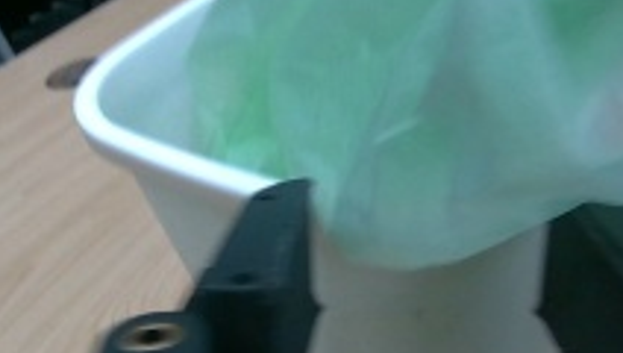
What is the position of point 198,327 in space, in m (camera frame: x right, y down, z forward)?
(-0.013, 0.018, 0.074)

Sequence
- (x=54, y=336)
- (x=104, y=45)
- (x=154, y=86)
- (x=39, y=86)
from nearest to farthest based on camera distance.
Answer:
1. (x=154, y=86)
2. (x=54, y=336)
3. (x=39, y=86)
4. (x=104, y=45)

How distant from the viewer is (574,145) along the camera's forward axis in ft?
0.29

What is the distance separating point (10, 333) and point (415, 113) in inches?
11.71

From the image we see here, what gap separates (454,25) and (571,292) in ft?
0.14

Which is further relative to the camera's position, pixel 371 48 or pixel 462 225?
pixel 371 48

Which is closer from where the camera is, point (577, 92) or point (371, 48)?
point (577, 92)

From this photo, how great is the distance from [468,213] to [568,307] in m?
0.02

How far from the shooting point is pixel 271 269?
8.2 centimetres

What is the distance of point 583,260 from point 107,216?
0.34m

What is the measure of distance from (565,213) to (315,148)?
0.05 metres

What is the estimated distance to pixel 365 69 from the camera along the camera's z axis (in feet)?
0.41

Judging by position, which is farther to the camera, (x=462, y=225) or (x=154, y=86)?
(x=154, y=86)

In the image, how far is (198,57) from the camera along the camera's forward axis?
0.18 m

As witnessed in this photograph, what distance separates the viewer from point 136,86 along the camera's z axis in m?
0.18

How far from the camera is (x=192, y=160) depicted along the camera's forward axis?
128 mm

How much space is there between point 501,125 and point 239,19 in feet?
0.32

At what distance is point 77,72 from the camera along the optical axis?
1.805 ft

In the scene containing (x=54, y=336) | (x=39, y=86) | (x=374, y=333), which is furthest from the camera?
(x=39, y=86)

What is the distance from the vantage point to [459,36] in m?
0.10

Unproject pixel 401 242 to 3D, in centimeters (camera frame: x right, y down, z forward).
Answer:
(1.5, 1.1, 10.3)

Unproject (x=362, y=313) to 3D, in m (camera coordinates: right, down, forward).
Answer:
(0.012, 0.030, 0.138)

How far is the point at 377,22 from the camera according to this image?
126 millimetres
